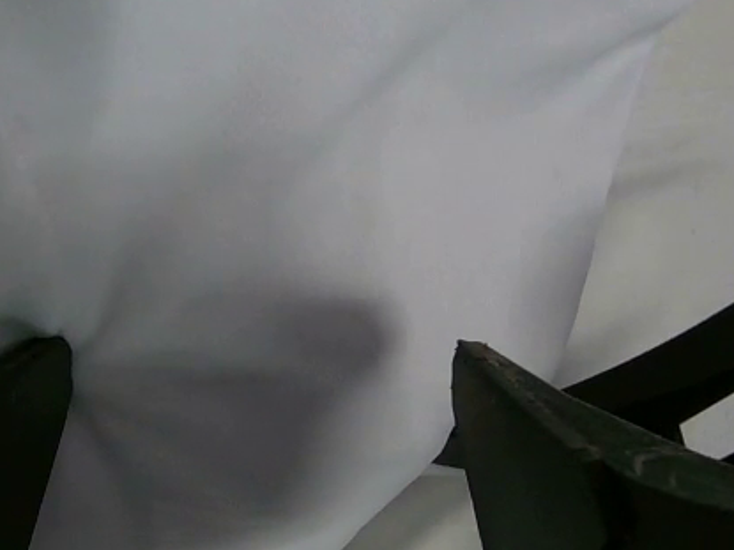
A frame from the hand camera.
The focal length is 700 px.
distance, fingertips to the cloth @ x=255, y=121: 49 mm.
